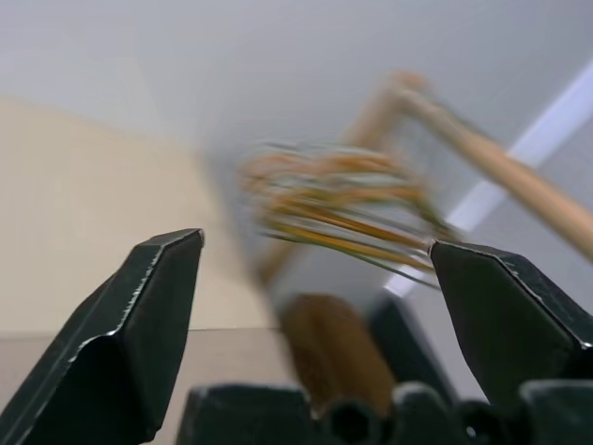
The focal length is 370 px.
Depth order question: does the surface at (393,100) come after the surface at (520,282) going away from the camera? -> Yes.
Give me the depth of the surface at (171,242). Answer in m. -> 0.083 m or so.
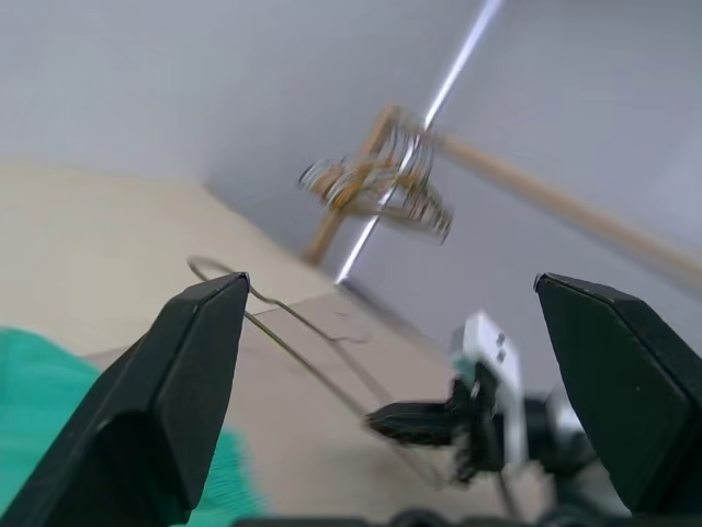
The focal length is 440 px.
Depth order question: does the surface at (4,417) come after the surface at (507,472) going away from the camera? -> No.
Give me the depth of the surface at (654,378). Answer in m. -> 0.065 m or so.
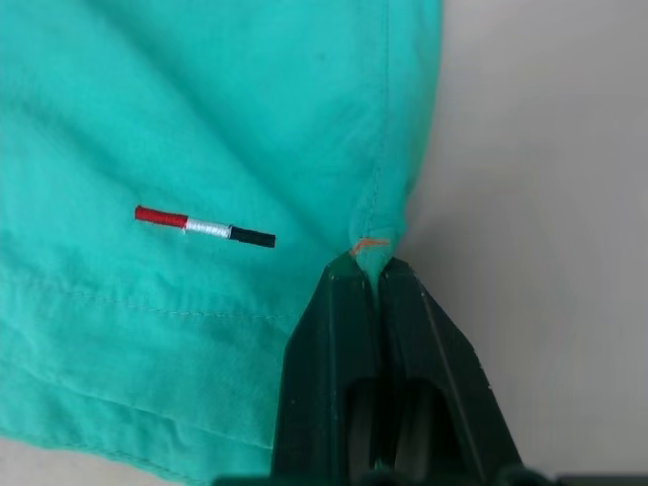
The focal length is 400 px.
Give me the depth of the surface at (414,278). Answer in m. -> 0.077 m or so.
